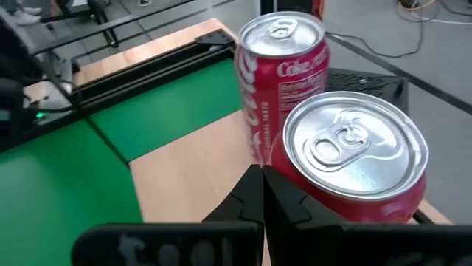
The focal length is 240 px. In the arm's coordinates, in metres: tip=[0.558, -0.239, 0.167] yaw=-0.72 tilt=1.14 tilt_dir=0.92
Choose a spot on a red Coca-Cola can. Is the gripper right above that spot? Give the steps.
Red Coca-Cola can: pixel (349, 148)
Spot straight below the gripper: below the picture
Gap right in the picture ≈ 0.042 m
Gap up in the picture ≈ 0.009 m
Picture right, in the arm's axes = (cos(yaw), sin(yaw)) = (cos(-0.72), sin(-0.72)) = (0.752, -0.659)
Picture up, in the arm's axes = (-sin(yaw), cos(yaw)) = (0.659, 0.752)
Move = gap right · picture right + gap up · picture up = 0.042 · (0.752, -0.659) + 0.009 · (0.659, 0.752) = (0.038, -0.021) m
Goal = tip + move = (0.558, -0.239) + (0.038, -0.021) = (0.596, -0.260) m
Length of the move = √(0.038² + (-0.021)²) = 0.043 m
Lined up (within 0.02 m)? 0.043 ≥ 0.02, so no
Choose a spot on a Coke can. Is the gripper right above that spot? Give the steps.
Coke can: pixel (282, 52)
Spot straight below the gripper: below the picture
Gap right in the picture ≈ 0.019 m
Gap up in the picture ≈ 0.071 m
Picture right, in the arm's axes = (cos(yaw), sin(yaw)) = (cos(-0.72), sin(-0.72)) = (0.752, -0.659)
Picture up, in the arm's axes = (-sin(yaw), cos(yaw)) = (0.659, 0.752)
Move = gap right · picture right + gap up · picture up = 0.019 · (0.752, -0.659) + 0.071 · (0.659, 0.752) = (0.061, 0.041) m
Goal = tip + move = (0.558, -0.239) + (0.061, 0.041) = (0.619, -0.198) m
Length of the move = √(0.061² + 0.041²) = 0.073 m
Lined up (within 0.02 m)? 0.073 ≥ 0.02, so no
